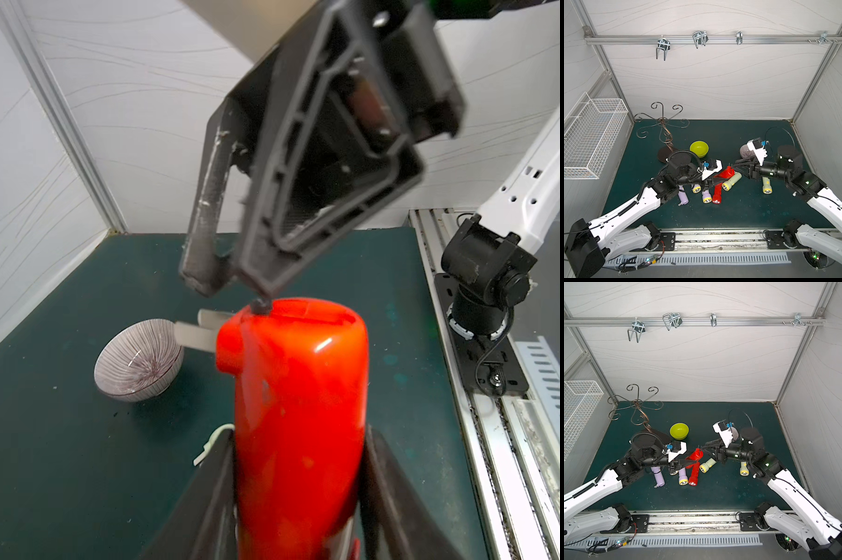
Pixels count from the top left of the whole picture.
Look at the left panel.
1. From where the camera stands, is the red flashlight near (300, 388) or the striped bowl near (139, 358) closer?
The red flashlight
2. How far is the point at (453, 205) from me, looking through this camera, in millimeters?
647 millimeters
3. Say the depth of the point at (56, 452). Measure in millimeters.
404 millimeters
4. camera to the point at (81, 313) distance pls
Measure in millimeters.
591 millimeters
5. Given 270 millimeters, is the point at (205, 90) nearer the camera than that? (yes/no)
No
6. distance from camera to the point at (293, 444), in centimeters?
7.5 centimeters
